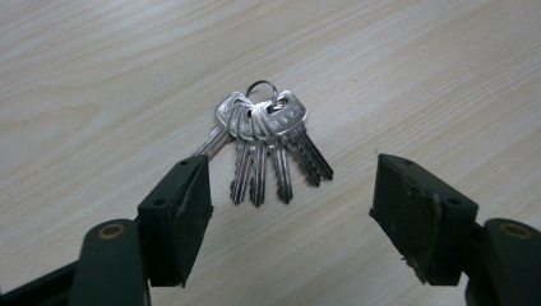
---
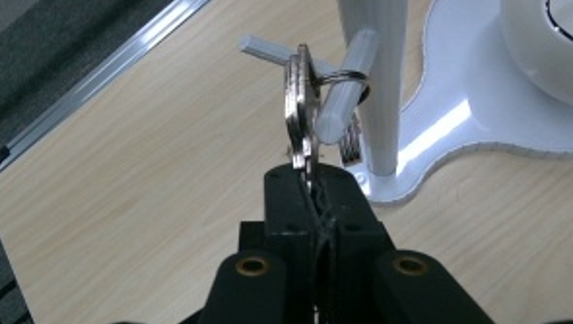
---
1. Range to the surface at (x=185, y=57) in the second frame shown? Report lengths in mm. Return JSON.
{"result_mm": 385}
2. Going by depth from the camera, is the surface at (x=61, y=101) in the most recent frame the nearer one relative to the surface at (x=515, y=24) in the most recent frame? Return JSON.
{"result": false}
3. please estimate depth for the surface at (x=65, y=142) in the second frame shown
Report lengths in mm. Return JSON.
{"result_mm": 386}
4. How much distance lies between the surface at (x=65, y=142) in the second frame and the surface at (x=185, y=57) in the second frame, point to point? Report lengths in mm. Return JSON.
{"result_mm": 138}
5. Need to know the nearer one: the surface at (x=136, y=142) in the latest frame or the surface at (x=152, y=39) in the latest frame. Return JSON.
{"result": "surface at (x=136, y=142) in the latest frame"}
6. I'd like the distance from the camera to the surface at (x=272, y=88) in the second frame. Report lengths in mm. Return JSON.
{"result_mm": 356}
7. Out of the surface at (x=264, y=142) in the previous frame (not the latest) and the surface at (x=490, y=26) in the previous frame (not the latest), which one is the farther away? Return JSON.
{"result": "surface at (x=490, y=26) in the previous frame (not the latest)"}
